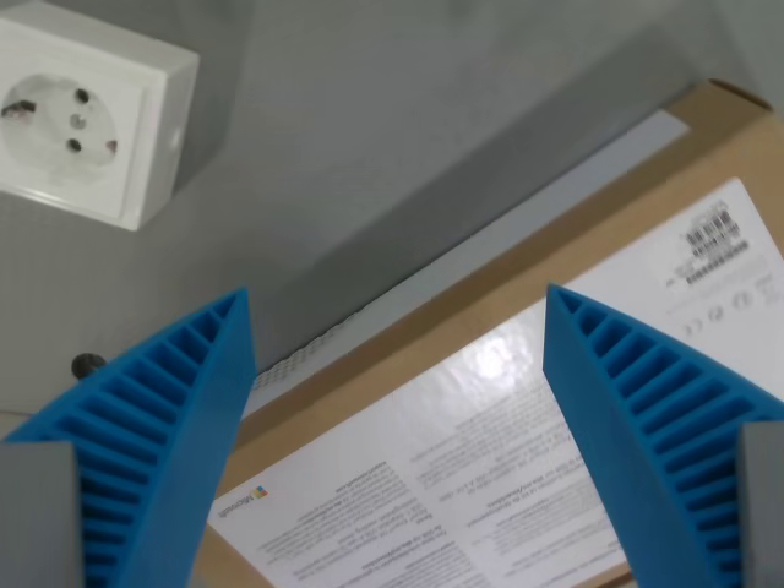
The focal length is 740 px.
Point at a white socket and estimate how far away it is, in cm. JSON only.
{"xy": [96, 94], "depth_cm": 24.9}
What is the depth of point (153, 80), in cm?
24.9
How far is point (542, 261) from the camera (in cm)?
26.4
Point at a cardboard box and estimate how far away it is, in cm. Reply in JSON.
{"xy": [733, 140], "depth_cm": 24.7}
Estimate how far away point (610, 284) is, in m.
0.27
